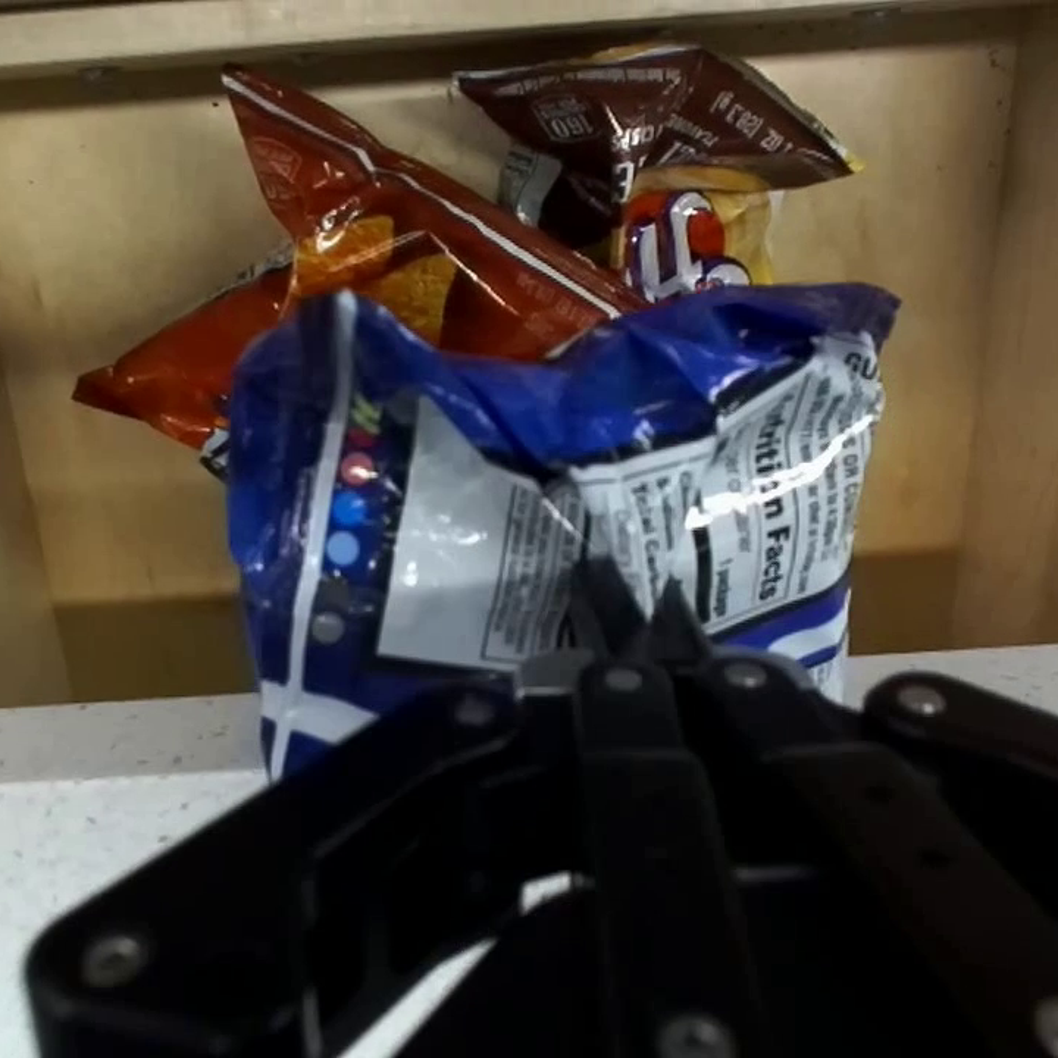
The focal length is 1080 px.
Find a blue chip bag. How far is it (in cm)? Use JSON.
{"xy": [441, 472], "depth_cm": 15.3}
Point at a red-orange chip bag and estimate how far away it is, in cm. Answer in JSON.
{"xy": [396, 232], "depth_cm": 29.1}
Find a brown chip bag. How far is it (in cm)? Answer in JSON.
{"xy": [663, 141], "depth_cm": 30.4}
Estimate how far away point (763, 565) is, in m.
0.168
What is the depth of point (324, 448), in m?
0.154
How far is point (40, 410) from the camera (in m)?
0.389
